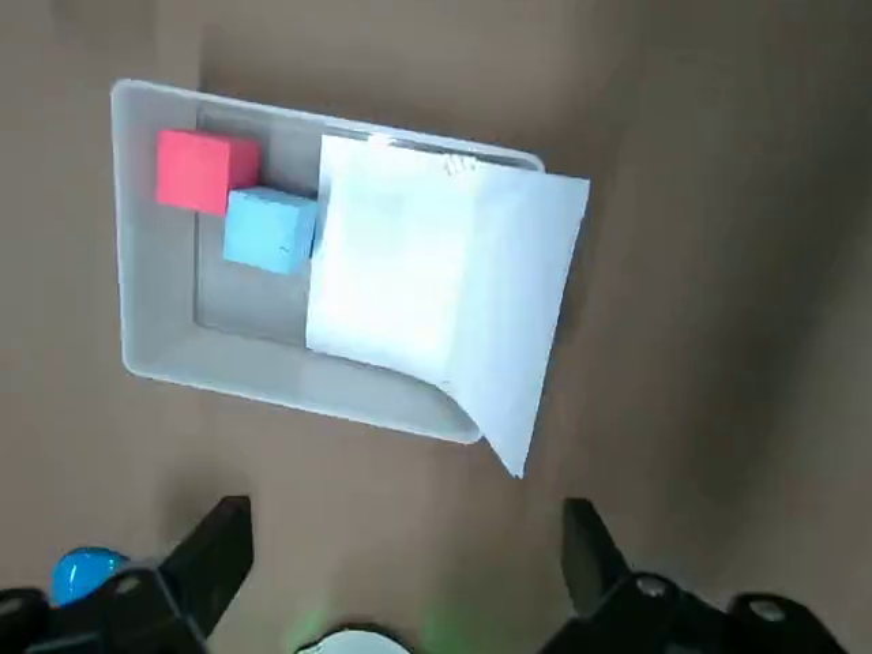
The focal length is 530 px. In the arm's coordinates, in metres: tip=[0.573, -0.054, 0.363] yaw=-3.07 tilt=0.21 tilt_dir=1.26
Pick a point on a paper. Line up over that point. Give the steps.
Paper: pixel (440, 265)
Where the gripper would land: (466, 265)
Offset right in the image ≈ -0.024 m
Offset up in the image ≈ 0.001 m
Image right, in the arm's axes = (cos(yaw), sin(yaw)) = (cos(-3.07), sin(-3.07)) = (-0.997, -0.072)
Image up, in the arm's axes = (-sin(yaw), cos(yaw)) = (0.072, -0.997)
Move = offset right × image right + offset up × image up = -0.024 × (-0.997, -0.072) + 0.001 × (0.072, -0.997) = (0.024, 0.001) m
Goal = tip + move = (0.573, -0.054) + (0.024, 0.001) = (0.597, -0.053) m
Distance to move = √(0.024² + 0.001²) = 0.024 m
Already lined up (within 0.02 m)? 0.024 ≥ 0.02, so no
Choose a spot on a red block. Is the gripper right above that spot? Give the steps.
Red block: pixel (200, 164)
Where the gripper would land: (466, 265)
Offset right in the image ≈ -0.217 m
Offset up in the image ≈ 0.095 m
Image right, in the arm's axes = (cos(yaw), sin(yaw)) = (cos(-3.07), sin(-3.07)) = (-0.997, -0.072)
Image up, in the arm's axes = (-sin(yaw), cos(yaw)) = (0.072, -0.997)
Move = offset right × image right + offset up × image up = -0.217 × (-0.997, -0.072) + 0.095 × (0.072, -0.997) = (0.223, -0.079) m
Goal = tip + move = (0.573, -0.054) + (0.223, -0.079) = (0.796, -0.133) m
Distance to move = √(0.223² + (-0.079)²) = 0.237 m
Lined up (within 0.02 m)? 0.237 ≥ 0.02, so no
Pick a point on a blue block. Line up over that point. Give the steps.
Blue block: pixel (270, 224)
Where the gripper would land: (466, 265)
Offset right in the image ≈ -0.163 m
Offset up in the image ≈ 0.046 m
Image right, in the arm's axes = (cos(yaw), sin(yaw)) = (cos(-3.07), sin(-3.07)) = (-0.997, -0.072)
Image up, in the arm's axes = (-sin(yaw), cos(yaw)) = (0.072, -0.997)
Move = offset right × image right + offset up × image up = -0.163 × (-0.997, -0.072) + 0.046 × (0.072, -0.997) = (0.166, -0.034) m
Goal = tip + move = (0.573, -0.054) + (0.166, -0.034) = (0.739, -0.088) m
Distance to move = √(0.166² + (-0.034)²) = 0.169 m
Already lined up (within 0.02 m)? 0.169 ≥ 0.02, so no
